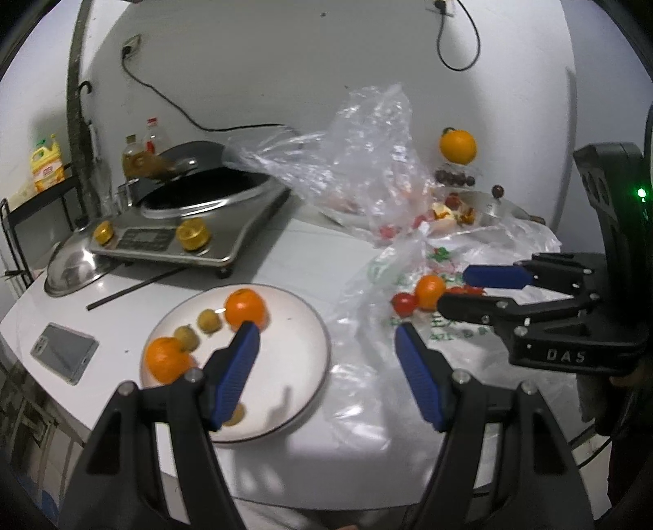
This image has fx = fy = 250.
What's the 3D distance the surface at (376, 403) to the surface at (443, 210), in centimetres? ~46.8 cm
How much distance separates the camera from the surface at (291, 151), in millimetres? 481 mm from the camera.
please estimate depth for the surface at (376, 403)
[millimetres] 180 mm from the camera.
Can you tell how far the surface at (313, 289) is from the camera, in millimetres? Roughly 315 mm from the viewpoint.
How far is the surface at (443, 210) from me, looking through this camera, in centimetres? The camera is 51.7 cm from the surface at (443, 210).
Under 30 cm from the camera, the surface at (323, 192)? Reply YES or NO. NO
